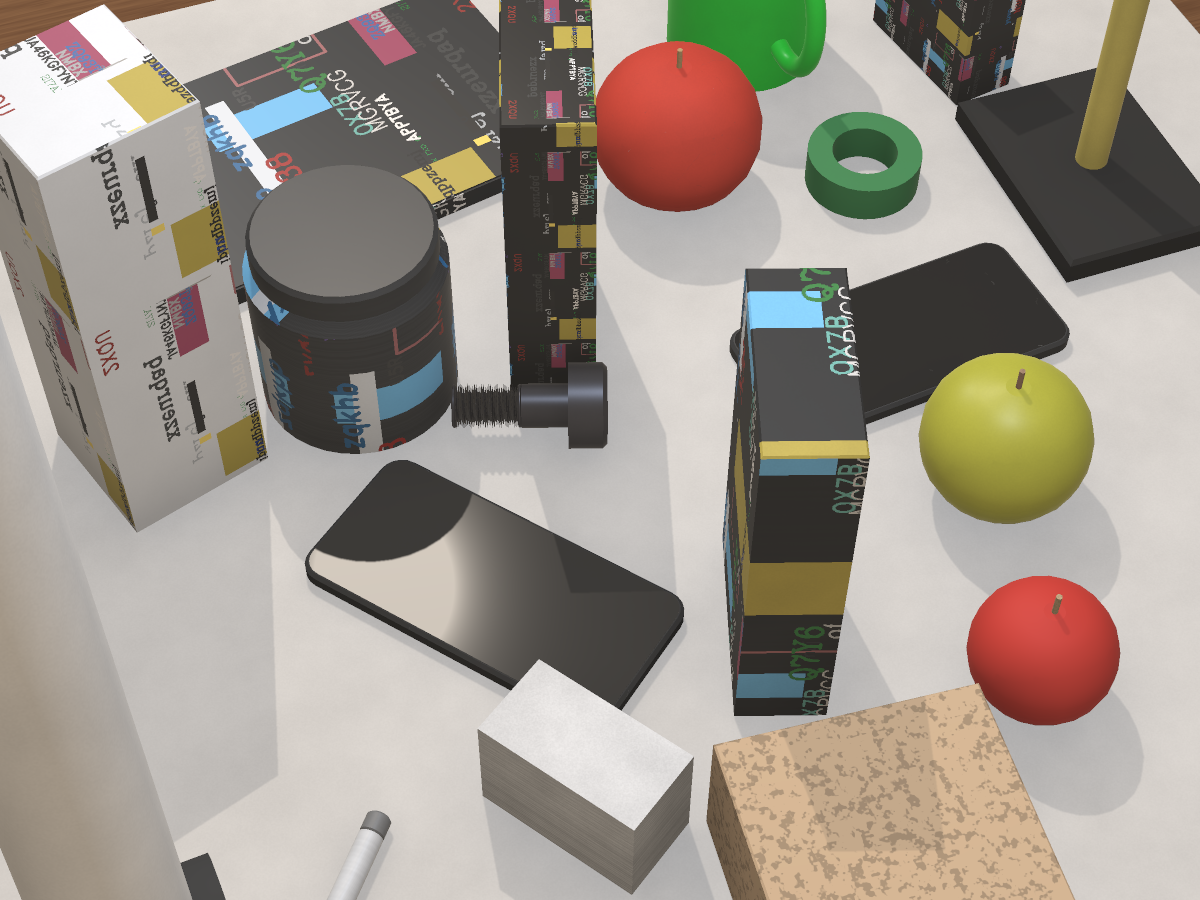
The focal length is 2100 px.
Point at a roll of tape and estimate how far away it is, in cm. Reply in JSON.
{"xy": [861, 187], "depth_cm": 101.1}
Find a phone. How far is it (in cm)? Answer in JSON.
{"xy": [492, 586], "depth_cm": 87.8}
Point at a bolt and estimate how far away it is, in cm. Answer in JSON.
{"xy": [544, 405], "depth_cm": 91.6}
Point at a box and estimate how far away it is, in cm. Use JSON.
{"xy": [792, 488], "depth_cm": 73.1}
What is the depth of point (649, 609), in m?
0.872
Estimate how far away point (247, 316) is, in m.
0.983
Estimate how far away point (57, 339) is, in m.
0.842
